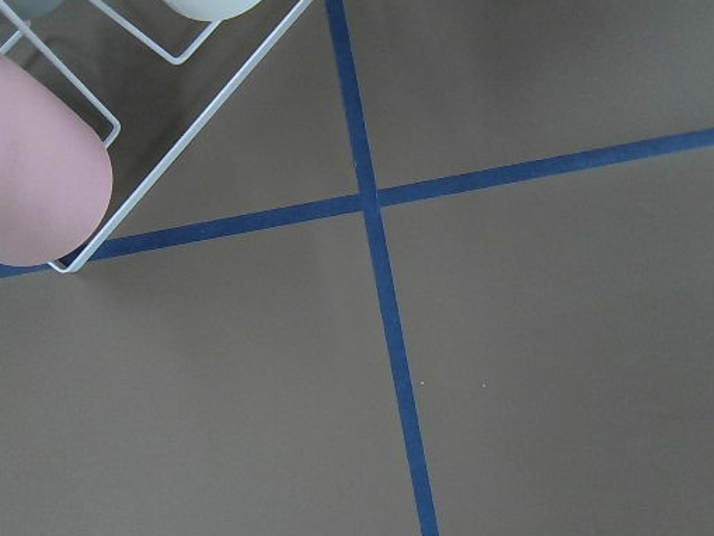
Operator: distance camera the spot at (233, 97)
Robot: approximately 361 mm
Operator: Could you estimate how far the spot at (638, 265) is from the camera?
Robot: approximately 376 mm
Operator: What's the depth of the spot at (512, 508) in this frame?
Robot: approximately 374 mm
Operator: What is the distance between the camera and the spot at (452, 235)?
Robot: approximately 369 mm
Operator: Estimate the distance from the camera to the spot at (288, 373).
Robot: approximately 365 mm
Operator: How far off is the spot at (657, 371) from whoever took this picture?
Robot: approximately 378 mm
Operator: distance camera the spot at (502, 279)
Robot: approximately 371 mm
